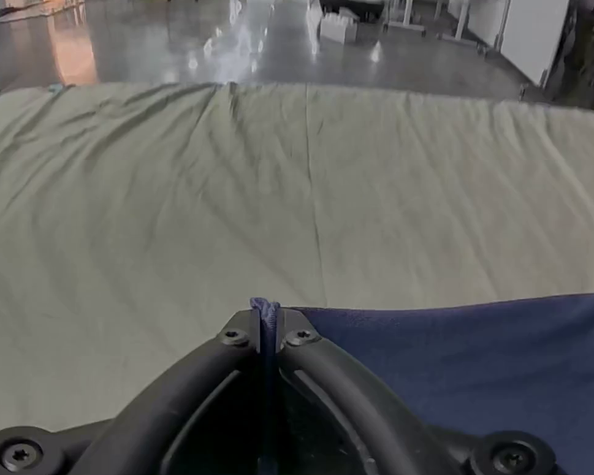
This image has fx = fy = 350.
what is distance of pixel column 357, row 33 to the camera
No need to be exact. -> 2.93 meters
Pixel column 59, row 44 is less than 5.4 meters from camera, true? -> yes
Would pixel column 159, row 270 be farther from the viewpoint than pixel column 475, row 17? -> no
